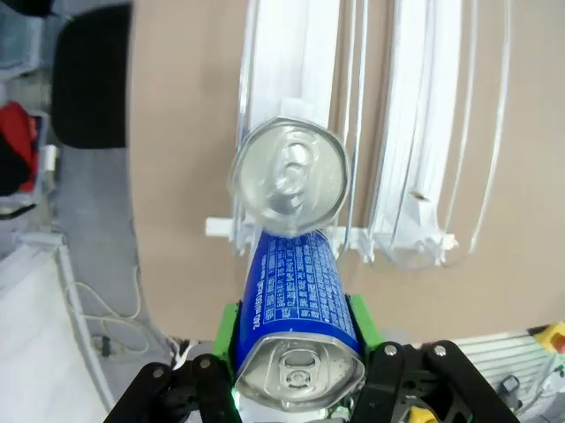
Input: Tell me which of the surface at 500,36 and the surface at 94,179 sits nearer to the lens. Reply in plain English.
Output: The surface at 500,36 is closer.
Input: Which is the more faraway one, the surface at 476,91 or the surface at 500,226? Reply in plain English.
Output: Farther: the surface at 500,226
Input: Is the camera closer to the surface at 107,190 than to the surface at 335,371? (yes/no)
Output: no
